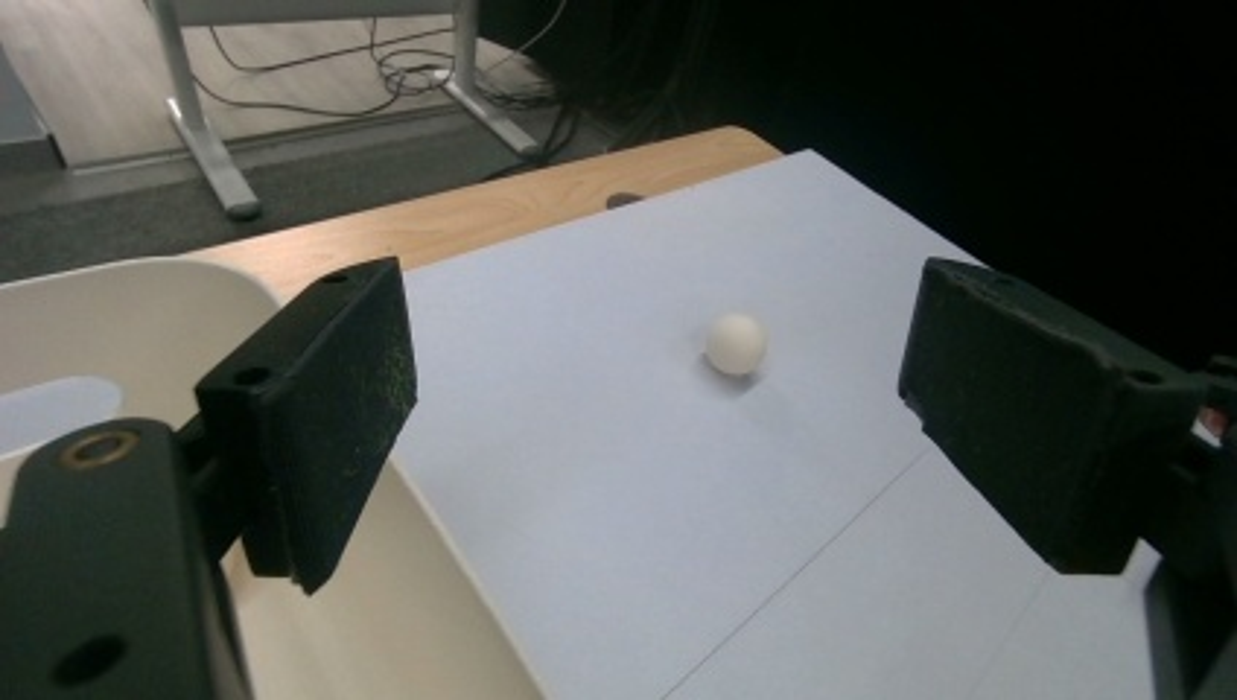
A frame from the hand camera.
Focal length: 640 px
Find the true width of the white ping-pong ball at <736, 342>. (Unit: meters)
0.037 m

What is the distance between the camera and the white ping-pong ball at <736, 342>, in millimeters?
399 mm

